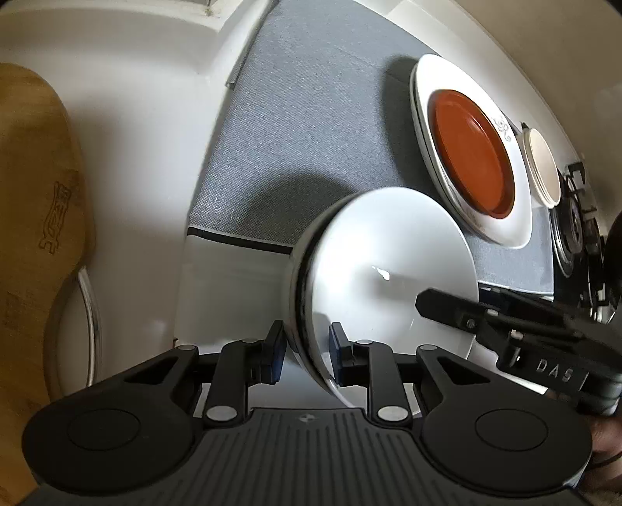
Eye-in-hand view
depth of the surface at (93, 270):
0.143 metres.
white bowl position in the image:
(389, 269)
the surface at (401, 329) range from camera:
0.191 metres.
